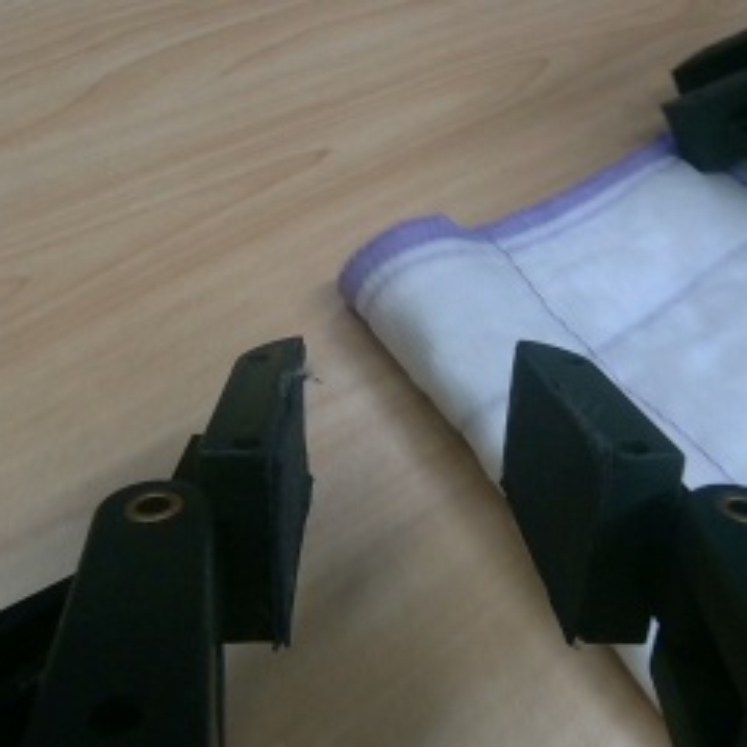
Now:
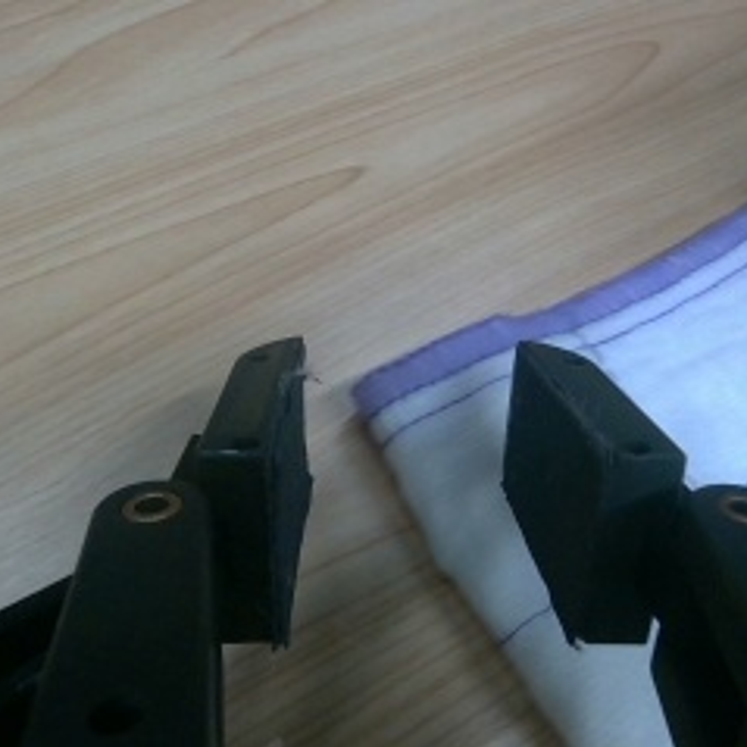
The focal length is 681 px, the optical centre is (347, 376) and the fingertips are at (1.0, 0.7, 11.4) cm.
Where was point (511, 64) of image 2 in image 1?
[435, 76]
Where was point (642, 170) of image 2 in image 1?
[535, 145]
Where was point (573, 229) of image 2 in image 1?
[486, 187]
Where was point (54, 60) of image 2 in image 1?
[87, 84]
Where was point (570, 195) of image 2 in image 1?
[483, 164]
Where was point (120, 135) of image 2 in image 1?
[143, 133]
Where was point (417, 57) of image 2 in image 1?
[363, 74]
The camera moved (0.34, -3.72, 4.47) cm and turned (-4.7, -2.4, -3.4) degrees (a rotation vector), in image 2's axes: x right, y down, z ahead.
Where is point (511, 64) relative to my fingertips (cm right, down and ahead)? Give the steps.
Same point in image 1: (435, 76)
Lens distortion: small
With the camera's turn undone = (435, 76) rotated by (4.7, 2.4, 3.4) degrees = (489, 11)
Disparity in y = 11 - 64 = -53 px
Pixels from centre = 11 - 376 = -365 px
Depth = (focal length · move down - pixels from centre · move ahead) / disparity = (681 · (-3.72) - (-365) · 4.47) / (-53) = (-2533.32 - (-1631.55)) / (-53) = -901.77 / (-53) = 17.0 cm
Right of the camera = (x - centre x) · depth / focal length = (511 - 347) · 17.0 / 681 = 4.1 cm
Down from the camera = (y - centre y) · depth / focal length = (64 - 376) · 17.0 / 681 = -7.8 cm
Offset = (right, down, depth) - fingertips = (4.1, -7.8, 17.0) - (1.0, 0.7, 11.4) = (3.1, -8.5, 5.6) cm
Between the fingers? no
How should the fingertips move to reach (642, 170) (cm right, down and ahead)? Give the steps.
Same point in image 1: (535, 145)
Lens distortion: small
With the camera's turn undone = (535, 145) rotated by (4.7, 2.4, 3.4) degrees = (588, 90)
Disparity in y = 90 - 170 = -80 px
Pixels from centre = 90 - 376 = -286 px
Depth = (focal length · move down - pixels from centre · move ahead) / disparity = (681 · (-3.72) - (-286) · 4.47) / (-80) = (-2533.32 - (-1278.42)) / (-80) = -1254.9 / (-80) = 15.7 cm
Right of the camera = (x - centre x) · depth / focal length = (642 - 347) · 15.7 / 681 = 6.8 cm
Down from the camera = (y - centre y) · depth / focal length = (170 - 376) · 15.7 / 681 = -4.7 cm
Offset = (right, down, depth) - fingertips = (6.8, -4.7, 15.7) - (1.0, 0.7, 11.4) = (5.8, -5.4, 4.3) cm
Between the fingers? no
